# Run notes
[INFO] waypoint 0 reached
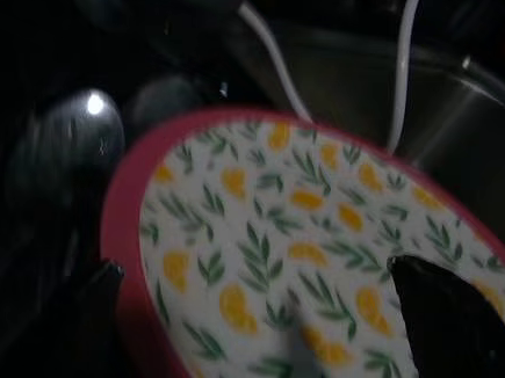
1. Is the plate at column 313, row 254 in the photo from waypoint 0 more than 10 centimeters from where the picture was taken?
yes
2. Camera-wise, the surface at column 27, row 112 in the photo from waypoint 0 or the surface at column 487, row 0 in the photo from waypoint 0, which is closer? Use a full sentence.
The surface at column 27, row 112 in the photo from waypoint 0 is nearer the lens.
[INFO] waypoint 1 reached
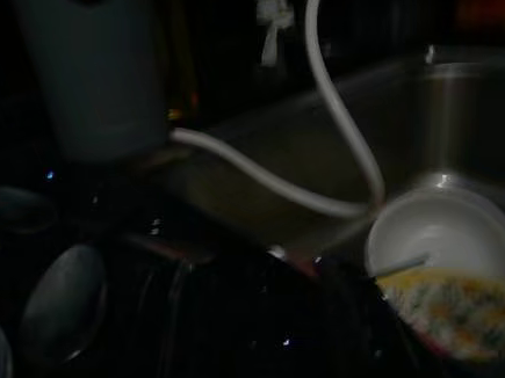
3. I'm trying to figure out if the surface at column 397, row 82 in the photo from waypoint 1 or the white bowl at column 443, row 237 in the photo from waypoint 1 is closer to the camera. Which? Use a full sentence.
The white bowl at column 443, row 237 in the photo from waypoint 1 is closest.
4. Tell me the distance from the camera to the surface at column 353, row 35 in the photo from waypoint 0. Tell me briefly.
Estimated at 55.5 centimeters.
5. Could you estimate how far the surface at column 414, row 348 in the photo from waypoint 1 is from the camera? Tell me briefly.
It's roughly 8.8 centimeters from the lens.
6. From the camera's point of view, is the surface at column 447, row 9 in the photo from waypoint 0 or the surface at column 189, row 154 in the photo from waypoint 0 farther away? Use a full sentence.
The surface at column 447, row 9 in the photo from waypoint 0 is deeper.
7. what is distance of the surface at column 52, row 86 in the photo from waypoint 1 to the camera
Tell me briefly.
Depth: 39.0 centimeters.
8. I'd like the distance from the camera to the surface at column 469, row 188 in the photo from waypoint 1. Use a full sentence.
The surface at column 469, row 188 in the photo from waypoint 1 sits about 66.5 centimeters away.
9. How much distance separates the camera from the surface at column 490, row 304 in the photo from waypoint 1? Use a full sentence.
The surface at column 490, row 304 in the photo from waypoint 1 sits about 41.4 centimeters away.
